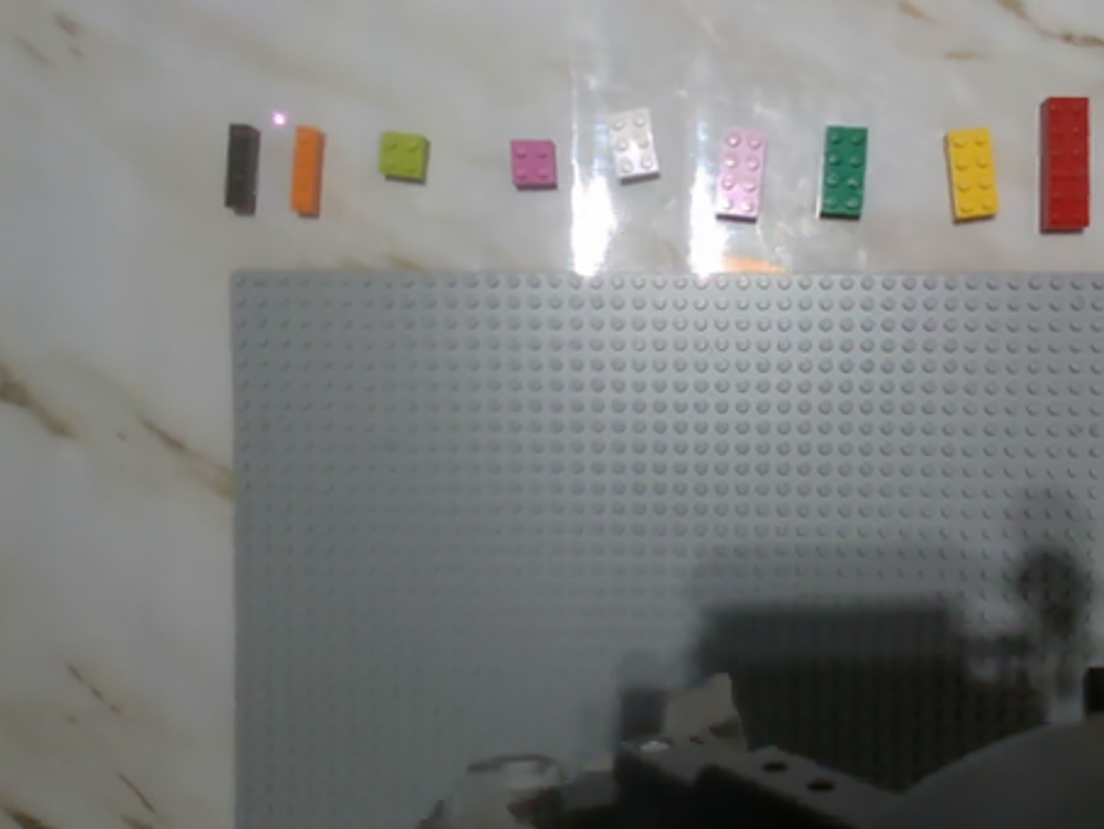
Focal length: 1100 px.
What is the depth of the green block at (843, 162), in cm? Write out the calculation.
Physical size ≈ 3.3 cm
Opposite edges: (841, 215), (846, 127)
Size in pixels = √((846 - 841)² + (215 - 127)²) = 88 px
Distance = focal length · physical size / size in pixels = 1100 · 3.3 / 88 = 41.2 cm
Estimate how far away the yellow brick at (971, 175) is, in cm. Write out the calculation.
Physical size ≈ 3.4 cm
Opposite edges: (966, 129), (976, 218)
Size in pixels = √((976 - 966)² + (218 - 129)²) = 90 px
Distance = focal length · physical size / size in pixels = 1100 · 3.4 / 90 = 41.6 cm
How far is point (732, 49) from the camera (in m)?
0.422
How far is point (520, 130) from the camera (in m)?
0.423
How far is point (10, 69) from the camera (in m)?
0.420
